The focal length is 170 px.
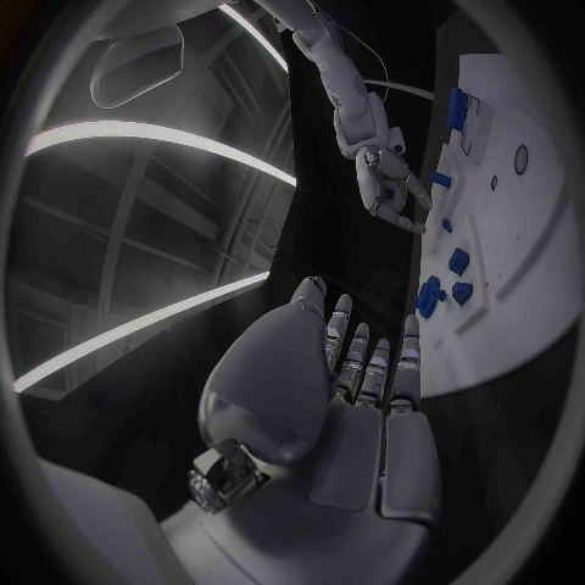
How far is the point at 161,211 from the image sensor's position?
164.9 cm

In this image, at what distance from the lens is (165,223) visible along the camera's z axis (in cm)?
175.6

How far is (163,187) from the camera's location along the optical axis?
1569mm

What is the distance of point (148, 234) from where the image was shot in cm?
155.4

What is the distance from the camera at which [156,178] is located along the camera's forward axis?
143.5 centimetres

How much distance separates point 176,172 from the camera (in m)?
1.659

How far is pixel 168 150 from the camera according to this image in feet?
4.724

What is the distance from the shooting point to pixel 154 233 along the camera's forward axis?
1635 mm
